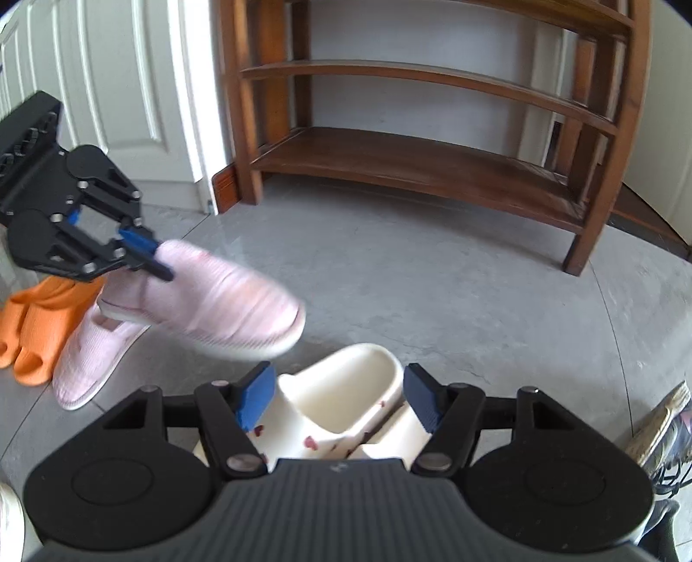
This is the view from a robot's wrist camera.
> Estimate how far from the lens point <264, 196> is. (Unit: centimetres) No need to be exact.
About 68 cm
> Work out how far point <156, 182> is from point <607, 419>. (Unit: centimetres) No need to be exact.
About 91 cm
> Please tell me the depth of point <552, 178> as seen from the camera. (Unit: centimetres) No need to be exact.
About 58 cm
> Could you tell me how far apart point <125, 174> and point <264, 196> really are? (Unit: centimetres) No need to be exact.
About 35 cm
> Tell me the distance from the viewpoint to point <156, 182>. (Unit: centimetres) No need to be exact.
About 62 cm
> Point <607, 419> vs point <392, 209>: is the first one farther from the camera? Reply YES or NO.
NO
